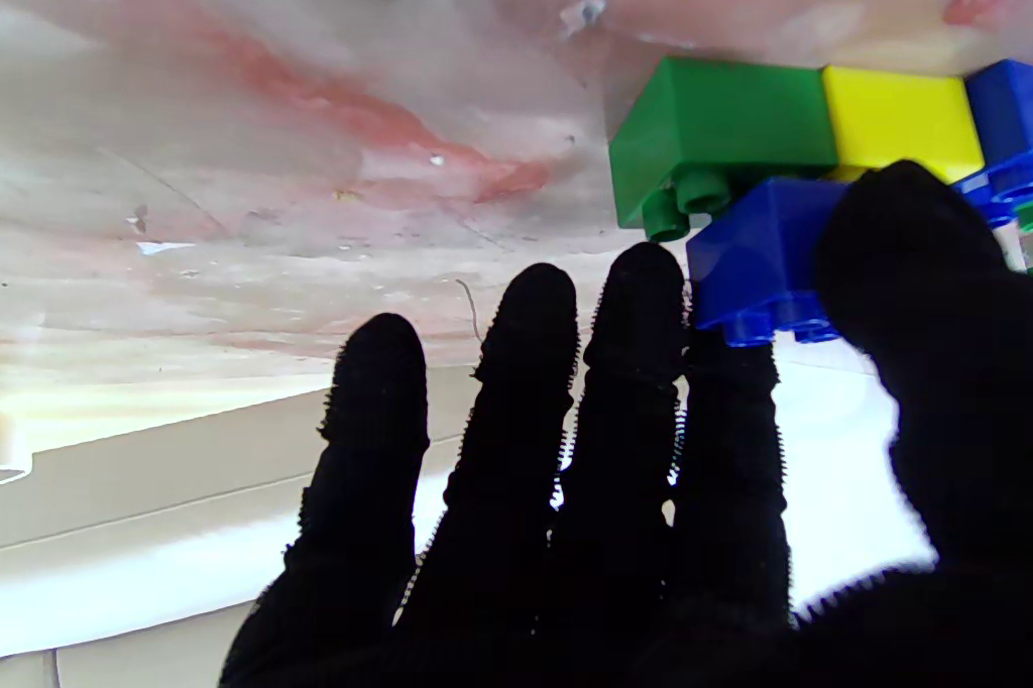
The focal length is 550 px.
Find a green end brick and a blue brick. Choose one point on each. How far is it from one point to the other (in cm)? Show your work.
Green end brick: pixel (723, 129), depth ≈ 9.5 cm
Blue brick: pixel (751, 250), depth ≈ 9.6 cm
Difference in the image plane ≈ 2.1 cm
Depth difference = 9.6 − 9.5 = 0.1 cm
Total distance = √(difference in the image plane² + depth difference²) = √(2.1² + 0.1²) = 2.1 cm
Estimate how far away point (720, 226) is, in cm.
10.6
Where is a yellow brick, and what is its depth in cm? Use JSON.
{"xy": [899, 114], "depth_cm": 10.4}
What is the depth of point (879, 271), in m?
0.073
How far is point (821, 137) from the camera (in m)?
0.101
